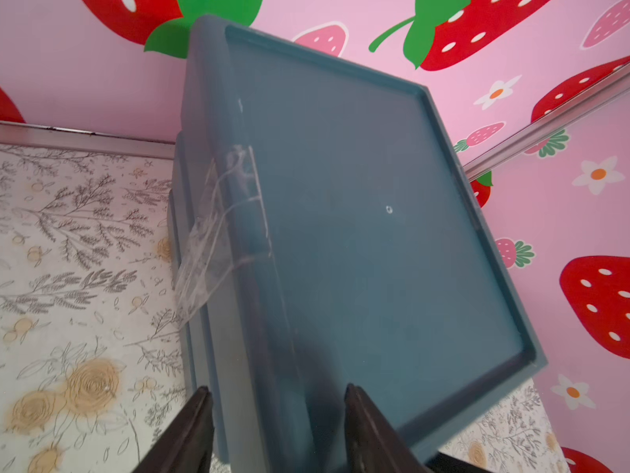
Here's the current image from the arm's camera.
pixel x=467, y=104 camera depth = 501 millimetres
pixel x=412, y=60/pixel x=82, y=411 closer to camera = Pixel x=82, y=411
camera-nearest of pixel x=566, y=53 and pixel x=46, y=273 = Pixel x=46, y=273
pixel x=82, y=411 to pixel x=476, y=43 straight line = 590 millimetres
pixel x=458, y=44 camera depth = 378 millimetres
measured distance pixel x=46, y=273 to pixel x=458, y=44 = 533 millimetres
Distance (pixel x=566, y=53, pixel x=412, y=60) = 268 millimetres
